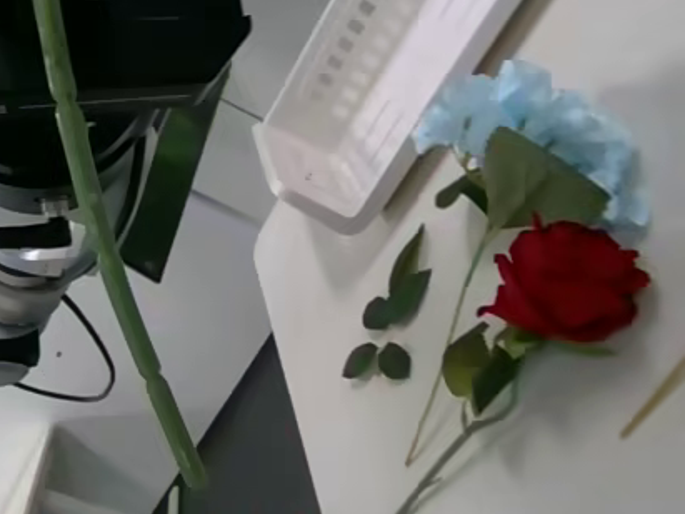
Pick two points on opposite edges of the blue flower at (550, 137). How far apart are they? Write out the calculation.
Physical span ≈ 13.4 cm
Opposite edges: (440, 95), (635, 170)
Span in pixels = √((635 - 440)² + (170 - 95)²) = 209 px
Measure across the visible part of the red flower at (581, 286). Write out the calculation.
Physical span ≈ 7.8 cm
Opposite edges: (495, 260), (635, 303)
Span in pixels = √((635 - 495)² + (303 - 260)²) = 146 px
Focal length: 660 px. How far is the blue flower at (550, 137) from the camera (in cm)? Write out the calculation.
Distance from the camera = focal length · physical span / span in pixels = 660 · 13.4 / 209 = 42.3 cm
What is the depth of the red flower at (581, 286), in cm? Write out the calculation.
Distance from the camera = focal length · physical span / span in pixels = 660 · 7.8 / 146 = 35.3 cm
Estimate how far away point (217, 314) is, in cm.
290.5
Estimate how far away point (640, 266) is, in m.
0.374
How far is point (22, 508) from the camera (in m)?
2.822
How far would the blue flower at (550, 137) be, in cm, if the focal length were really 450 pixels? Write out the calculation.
Distance from the camera = focal length · physical span / span in pixels = 450 · 13.4 / 209 = 28.9 cm
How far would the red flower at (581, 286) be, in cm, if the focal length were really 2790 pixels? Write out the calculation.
Distance from the camera = focal length · physical span / span in pixels = 2790 · 7.8 / 146 = 149.1 cm
